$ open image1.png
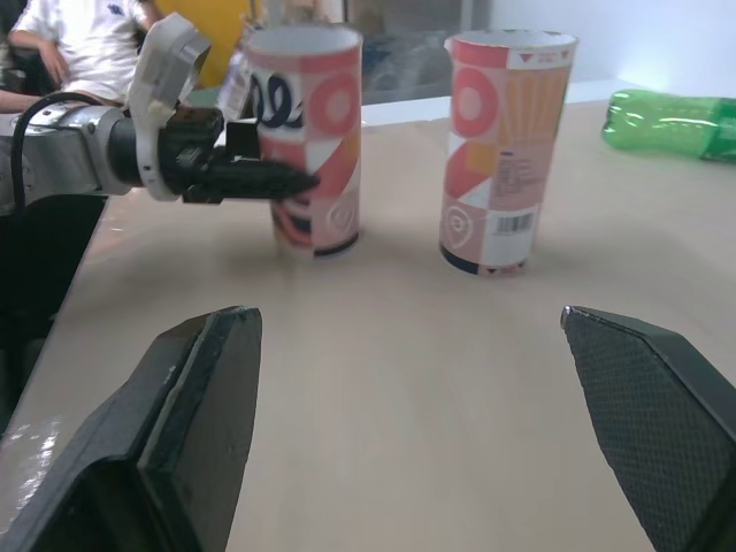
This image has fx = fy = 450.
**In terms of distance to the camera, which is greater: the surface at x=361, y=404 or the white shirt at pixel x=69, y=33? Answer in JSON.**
{"answer": "white shirt at pixel x=69, y=33"}

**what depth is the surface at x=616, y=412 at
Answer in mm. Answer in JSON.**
{"answer_mm": 82}

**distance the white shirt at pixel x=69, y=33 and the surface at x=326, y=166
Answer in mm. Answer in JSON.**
{"answer_mm": 1369}

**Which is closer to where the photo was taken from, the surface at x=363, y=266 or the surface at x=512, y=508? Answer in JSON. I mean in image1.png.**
{"answer": "surface at x=512, y=508"}

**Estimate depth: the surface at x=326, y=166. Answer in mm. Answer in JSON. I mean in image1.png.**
{"answer_mm": 307}

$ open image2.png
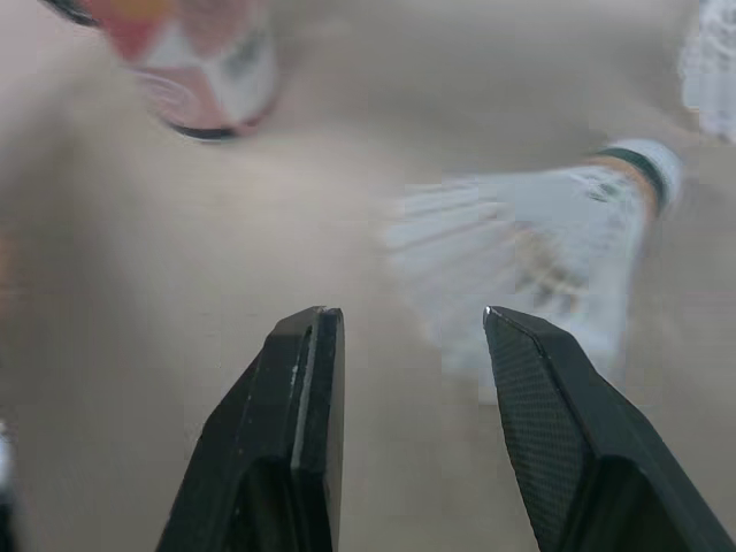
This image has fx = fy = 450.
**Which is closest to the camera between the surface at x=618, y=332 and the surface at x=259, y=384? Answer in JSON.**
{"answer": "surface at x=259, y=384"}

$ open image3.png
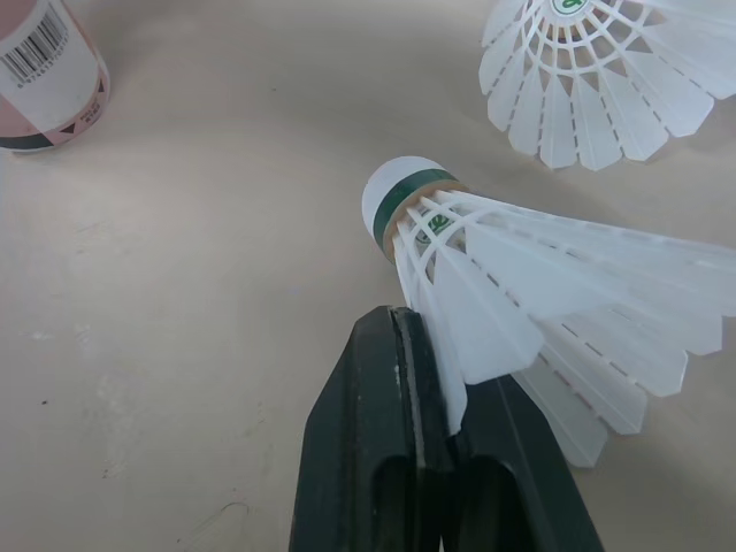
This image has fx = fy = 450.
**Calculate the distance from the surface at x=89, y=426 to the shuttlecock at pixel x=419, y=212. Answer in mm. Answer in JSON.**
{"answer_mm": 99}

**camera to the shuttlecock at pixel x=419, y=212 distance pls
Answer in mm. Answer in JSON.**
{"answer_mm": 101}

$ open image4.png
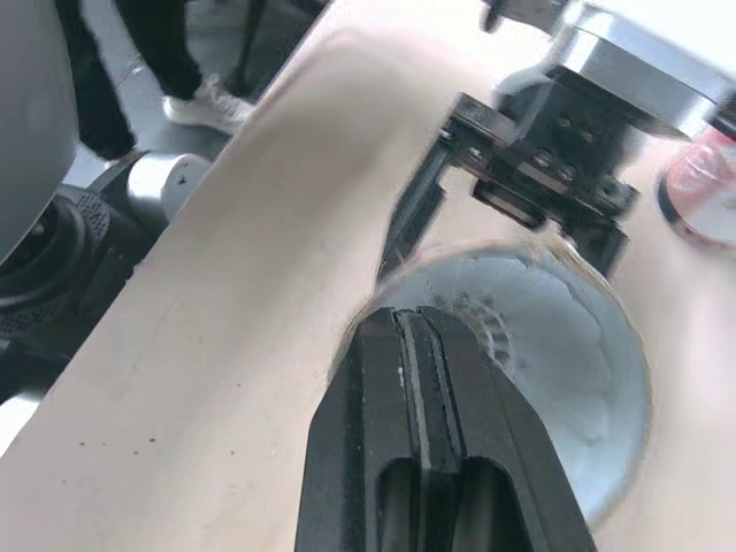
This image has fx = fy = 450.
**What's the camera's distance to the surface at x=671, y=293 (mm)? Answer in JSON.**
{"answer_mm": 258}

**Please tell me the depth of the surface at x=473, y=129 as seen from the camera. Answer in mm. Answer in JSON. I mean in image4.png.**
{"answer_mm": 159}

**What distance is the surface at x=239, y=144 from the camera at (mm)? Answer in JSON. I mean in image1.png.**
{"answer_mm": 336}

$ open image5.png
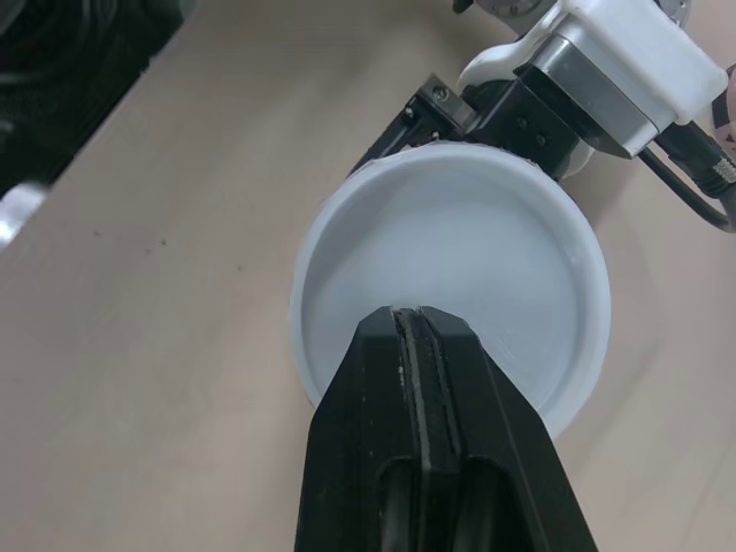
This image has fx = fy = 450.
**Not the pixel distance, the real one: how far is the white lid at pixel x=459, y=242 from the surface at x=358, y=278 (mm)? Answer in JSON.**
{"answer_mm": 24}

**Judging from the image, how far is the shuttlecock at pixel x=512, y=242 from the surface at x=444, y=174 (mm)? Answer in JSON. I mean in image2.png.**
{"answer_mm": 35}

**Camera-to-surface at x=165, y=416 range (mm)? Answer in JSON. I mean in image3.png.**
{"answer_mm": 111}

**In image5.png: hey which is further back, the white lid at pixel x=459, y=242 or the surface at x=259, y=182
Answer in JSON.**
{"answer": "surface at x=259, y=182"}

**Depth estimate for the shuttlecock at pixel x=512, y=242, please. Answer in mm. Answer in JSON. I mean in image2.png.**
{"answer_mm": 140}

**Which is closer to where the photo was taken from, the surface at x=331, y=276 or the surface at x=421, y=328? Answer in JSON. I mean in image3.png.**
{"answer": "surface at x=421, y=328"}

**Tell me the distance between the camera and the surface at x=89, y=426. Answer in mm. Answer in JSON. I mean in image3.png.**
{"answer_mm": 114}

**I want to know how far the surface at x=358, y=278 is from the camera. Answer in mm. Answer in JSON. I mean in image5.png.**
{"answer_mm": 103}

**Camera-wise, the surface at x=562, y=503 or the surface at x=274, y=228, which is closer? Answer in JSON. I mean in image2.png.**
{"answer": "surface at x=562, y=503"}

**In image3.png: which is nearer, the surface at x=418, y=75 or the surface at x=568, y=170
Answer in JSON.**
{"answer": "surface at x=568, y=170"}

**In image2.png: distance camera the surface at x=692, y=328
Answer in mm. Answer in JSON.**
{"answer_mm": 112}

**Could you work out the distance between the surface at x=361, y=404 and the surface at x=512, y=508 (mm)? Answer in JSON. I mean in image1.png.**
{"answer_mm": 85}

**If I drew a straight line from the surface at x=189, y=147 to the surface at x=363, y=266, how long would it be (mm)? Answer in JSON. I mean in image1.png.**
{"answer_mm": 144}

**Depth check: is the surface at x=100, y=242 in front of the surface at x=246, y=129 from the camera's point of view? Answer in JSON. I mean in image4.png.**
{"answer": false}

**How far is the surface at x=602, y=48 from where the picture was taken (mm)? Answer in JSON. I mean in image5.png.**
{"answer_mm": 109}

